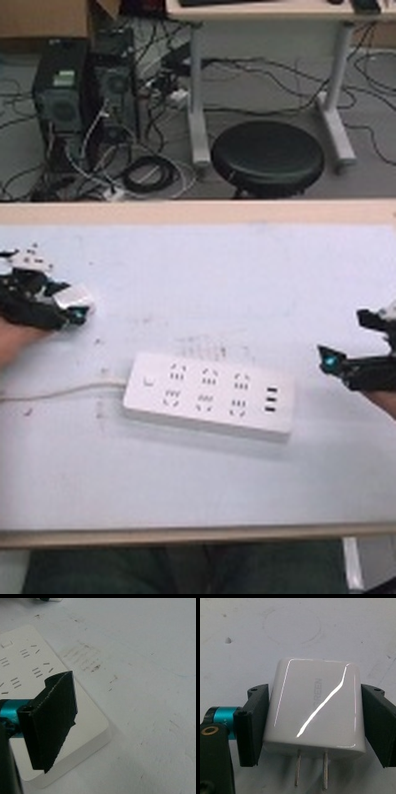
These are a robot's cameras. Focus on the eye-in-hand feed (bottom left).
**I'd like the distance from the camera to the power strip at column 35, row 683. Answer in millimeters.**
About 230 mm.

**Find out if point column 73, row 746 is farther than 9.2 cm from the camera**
Yes.

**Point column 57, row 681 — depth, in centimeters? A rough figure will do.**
Depth: 10 cm.

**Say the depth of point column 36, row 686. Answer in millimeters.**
228 mm or so.

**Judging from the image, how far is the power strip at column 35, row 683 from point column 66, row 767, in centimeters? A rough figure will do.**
It comes to 10 cm.

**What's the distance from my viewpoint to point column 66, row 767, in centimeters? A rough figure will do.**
It's about 19 cm away.

